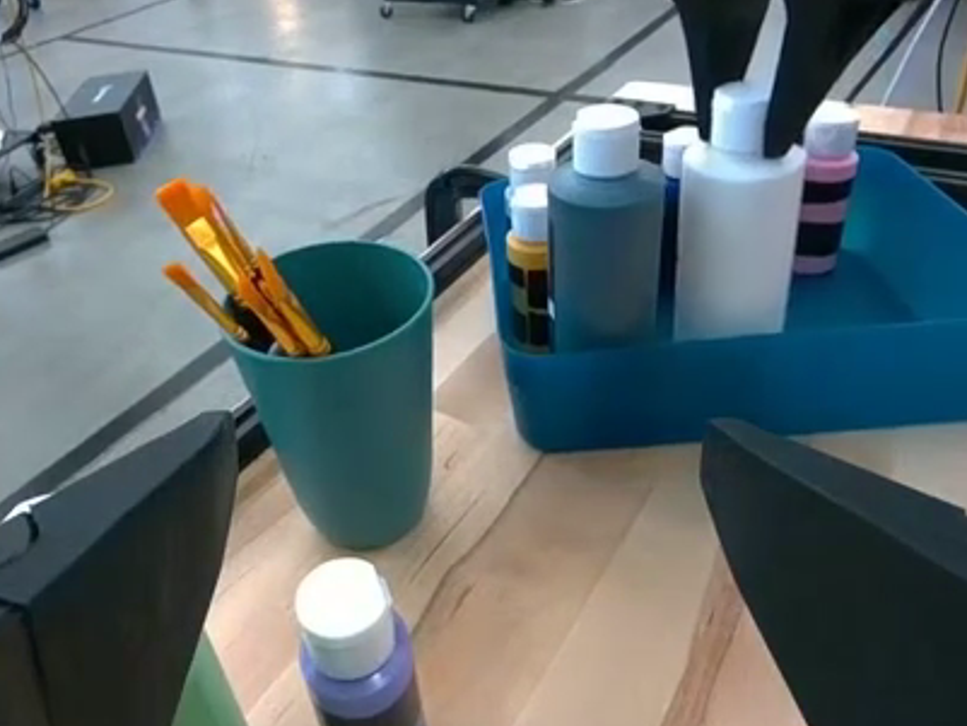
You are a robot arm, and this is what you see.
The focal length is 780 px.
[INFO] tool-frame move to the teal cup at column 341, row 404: Left: 0.03 m, then down: 0.08 m, then forward: 0.16 m
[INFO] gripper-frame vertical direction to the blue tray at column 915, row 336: Down
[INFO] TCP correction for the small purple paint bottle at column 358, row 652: Left: 0.02 m, then down: 0.11 m
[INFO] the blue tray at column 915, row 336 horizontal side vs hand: Right
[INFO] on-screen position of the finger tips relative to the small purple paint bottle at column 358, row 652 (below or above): Above
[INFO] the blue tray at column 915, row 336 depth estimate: 0.34 m
